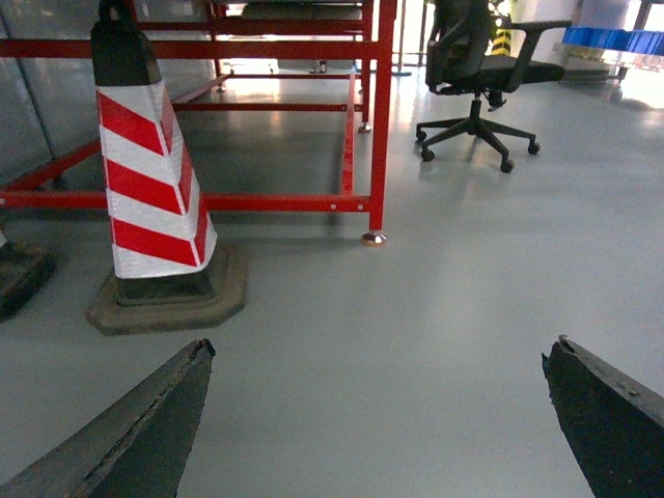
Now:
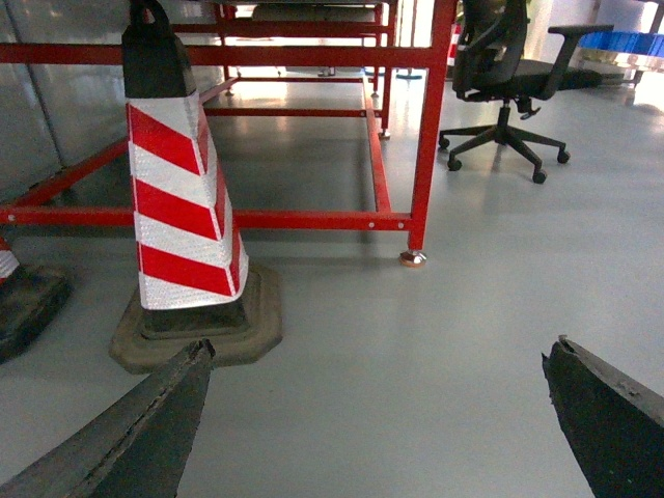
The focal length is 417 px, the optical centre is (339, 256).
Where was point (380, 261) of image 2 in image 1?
[343, 242]
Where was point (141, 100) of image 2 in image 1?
[109, 88]
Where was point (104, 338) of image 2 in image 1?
[83, 306]
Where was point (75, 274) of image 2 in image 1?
[60, 251]
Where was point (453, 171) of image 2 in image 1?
[427, 161]
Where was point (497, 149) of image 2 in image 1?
[472, 142]
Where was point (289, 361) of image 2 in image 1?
[249, 325]
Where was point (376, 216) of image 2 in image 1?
[337, 198]
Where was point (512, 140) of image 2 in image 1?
[482, 132]
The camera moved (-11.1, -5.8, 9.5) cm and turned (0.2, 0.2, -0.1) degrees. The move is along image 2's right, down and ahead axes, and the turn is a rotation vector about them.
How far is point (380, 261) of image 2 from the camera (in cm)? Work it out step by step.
In image 1: (343, 242)
Lens distortion: small
Without the rotation = (343, 242) rotated by (-0.2, -0.2, 0.1) degrees = (342, 243)
Shift in x = 342 - 380 = -38 px
Pixels from centre = 342 - 339 = 3 px
Depth = (focal length · move right - pixels from centre · move ahead) / shift = (417 · (-11.1) - 3 · 9.5) / (-38) = (-4628.7 - 28.5) / (-38) = -4657.2 / (-38) = 122.6 cm
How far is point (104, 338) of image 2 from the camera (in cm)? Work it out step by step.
In image 1: (83, 306)
Lens distortion: small
Without the rotation = (83, 306) rotated by (-0.2, -0.2, 0.1) degrees = (81, 307)
Shift in y = 307 - 338 = -31 px
Pixels from centre = 307 - 256 = 51 px
Depth = (focal length · move down - pixels from centre · move ahead) / shift = (417 · (-5.8) - 51 · 9.5) / (-31) = (-2418.6 - 484.5) / (-31) = -2903.1 / (-31) = 93.6 cm
